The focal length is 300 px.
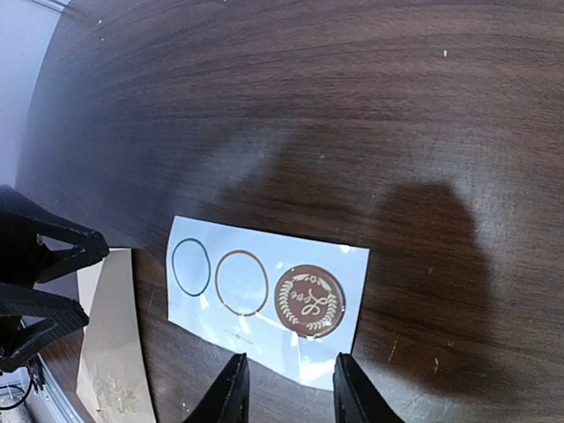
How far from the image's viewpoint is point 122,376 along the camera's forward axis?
0.561 feet

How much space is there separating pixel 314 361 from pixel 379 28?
0.508ft

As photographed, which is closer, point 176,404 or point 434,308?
point 434,308

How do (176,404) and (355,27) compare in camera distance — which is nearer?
(355,27)

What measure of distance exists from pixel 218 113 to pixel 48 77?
0.500 meters

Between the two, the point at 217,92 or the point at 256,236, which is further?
the point at 217,92

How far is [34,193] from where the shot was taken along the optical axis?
1.150ft

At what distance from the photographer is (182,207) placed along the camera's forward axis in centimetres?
16.8

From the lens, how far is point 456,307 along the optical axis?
9.7 centimetres

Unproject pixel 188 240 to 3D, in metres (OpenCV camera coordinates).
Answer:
(-0.055, 0.017, 0.162)

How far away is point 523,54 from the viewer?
85mm

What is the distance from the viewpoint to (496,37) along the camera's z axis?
9.1 cm

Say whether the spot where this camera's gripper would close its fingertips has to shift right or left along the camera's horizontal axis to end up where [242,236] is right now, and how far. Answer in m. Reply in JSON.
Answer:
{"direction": "left", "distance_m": 0.023}

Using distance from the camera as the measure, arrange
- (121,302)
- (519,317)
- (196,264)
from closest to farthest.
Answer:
(519,317) → (196,264) → (121,302)

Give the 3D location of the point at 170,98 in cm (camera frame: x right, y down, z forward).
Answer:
(-7.8, -7.5, 18.3)

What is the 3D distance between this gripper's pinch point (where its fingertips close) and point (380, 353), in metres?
0.041

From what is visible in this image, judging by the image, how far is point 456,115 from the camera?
3.96 inches

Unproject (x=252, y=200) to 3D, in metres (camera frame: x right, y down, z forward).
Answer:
(-0.016, -0.004, 0.144)

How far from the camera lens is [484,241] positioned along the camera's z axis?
9.4cm

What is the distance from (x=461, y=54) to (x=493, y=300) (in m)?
0.100

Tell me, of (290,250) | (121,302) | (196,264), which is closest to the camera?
(290,250)

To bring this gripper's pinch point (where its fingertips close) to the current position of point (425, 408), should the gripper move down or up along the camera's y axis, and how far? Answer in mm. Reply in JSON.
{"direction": "down", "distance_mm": 29}

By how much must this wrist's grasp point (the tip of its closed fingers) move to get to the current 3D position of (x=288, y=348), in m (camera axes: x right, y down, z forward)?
(-0.001, 0.010, 0.036)

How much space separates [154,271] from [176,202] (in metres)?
0.050

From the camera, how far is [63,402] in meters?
0.303

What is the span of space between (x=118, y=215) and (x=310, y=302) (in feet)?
0.540

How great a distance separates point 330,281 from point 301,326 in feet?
0.082
